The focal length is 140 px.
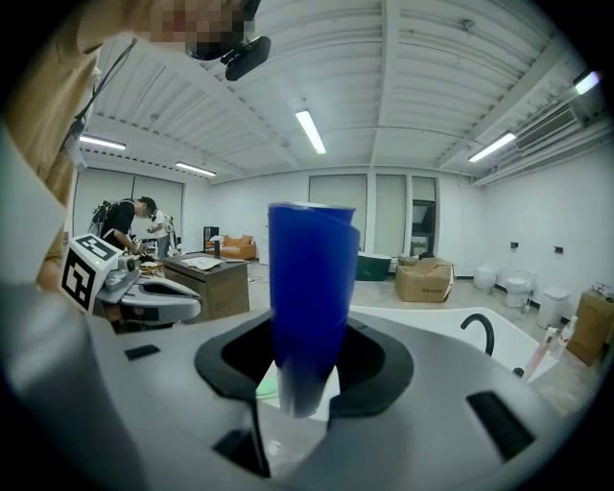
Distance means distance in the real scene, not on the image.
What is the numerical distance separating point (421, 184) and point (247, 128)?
4.165 meters

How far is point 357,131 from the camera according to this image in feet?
7.181

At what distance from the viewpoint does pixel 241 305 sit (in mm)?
1246

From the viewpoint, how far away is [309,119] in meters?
1.578

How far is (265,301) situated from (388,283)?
8.091 ft

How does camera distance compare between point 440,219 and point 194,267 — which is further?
point 440,219

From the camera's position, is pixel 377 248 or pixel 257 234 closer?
pixel 377 248

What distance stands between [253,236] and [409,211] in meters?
4.442

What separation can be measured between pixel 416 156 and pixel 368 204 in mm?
1646

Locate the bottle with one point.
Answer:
[307,307]

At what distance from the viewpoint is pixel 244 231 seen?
14.801ft

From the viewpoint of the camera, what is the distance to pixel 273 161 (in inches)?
141.71

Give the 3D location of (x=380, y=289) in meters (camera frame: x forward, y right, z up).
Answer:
(2.503, 1.377, -0.949)

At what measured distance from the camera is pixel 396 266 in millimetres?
2803

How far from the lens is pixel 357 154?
9.937 feet

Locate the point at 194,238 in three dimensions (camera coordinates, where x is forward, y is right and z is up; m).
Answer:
(4.471, -4.162, 0.041)

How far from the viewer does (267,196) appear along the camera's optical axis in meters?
4.190
